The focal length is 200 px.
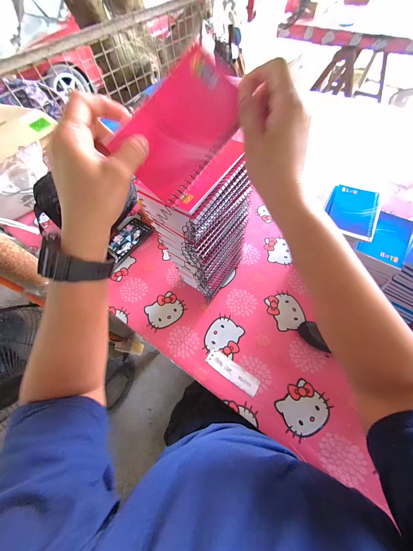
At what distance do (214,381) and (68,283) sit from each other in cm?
30.8

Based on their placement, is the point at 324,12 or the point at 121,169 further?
the point at 324,12

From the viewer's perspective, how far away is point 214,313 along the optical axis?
1.436 ft

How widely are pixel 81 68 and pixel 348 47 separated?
64.20 inches

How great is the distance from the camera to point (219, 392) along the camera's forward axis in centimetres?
36.6

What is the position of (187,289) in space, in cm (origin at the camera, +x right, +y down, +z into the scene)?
(-4.4, 3.3, 46.8)

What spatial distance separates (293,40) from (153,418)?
8.364 feet

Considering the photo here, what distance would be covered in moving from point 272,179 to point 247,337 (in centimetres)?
31.4

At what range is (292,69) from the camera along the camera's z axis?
162.3 cm

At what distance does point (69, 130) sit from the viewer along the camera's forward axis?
15.3 cm

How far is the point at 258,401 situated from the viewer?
0.357 m

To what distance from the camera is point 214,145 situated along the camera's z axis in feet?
0.648

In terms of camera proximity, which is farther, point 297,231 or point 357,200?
point 357,200

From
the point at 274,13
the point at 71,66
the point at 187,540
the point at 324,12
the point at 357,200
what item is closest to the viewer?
the point at 187,540

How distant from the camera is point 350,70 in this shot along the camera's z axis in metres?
1.430

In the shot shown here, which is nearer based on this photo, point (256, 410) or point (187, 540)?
point (187, 540)

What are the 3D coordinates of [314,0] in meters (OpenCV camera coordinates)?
(0.739, -1.871, 1.357)

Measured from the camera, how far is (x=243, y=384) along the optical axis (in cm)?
37.1

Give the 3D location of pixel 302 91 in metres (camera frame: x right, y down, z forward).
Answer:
(0.759, -1.463, 1.581)

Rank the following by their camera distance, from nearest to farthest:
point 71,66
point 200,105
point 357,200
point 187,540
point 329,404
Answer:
point 187,540 → point 200,105 → point 329,404 → point 357,200 → point 71,66

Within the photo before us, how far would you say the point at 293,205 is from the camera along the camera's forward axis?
0.183 meters

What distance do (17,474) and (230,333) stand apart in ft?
1.080

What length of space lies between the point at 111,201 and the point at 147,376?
3.830 ft
